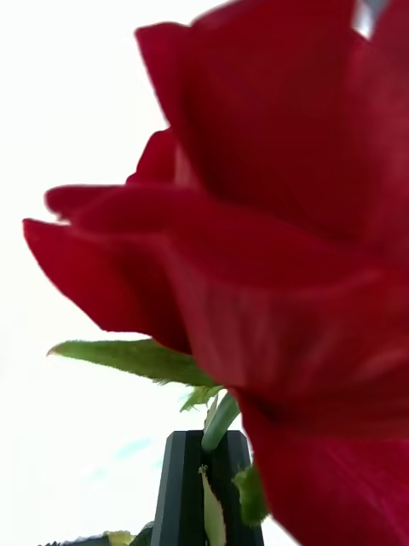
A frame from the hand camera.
- Now determine: pixel (114,517) or pixel (15,235), which is farther from the camera? Format: JSON
- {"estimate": "pixel (114,517)"}
- Between pixel (74,114) and pixel (160,438), which is at greater depth? Format: JSON
- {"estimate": "pixel (160,438)"}
- What's the distance to pixel (98,175) from the camera position in inches? A rough figure will do. Format: JSON
- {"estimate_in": 10}
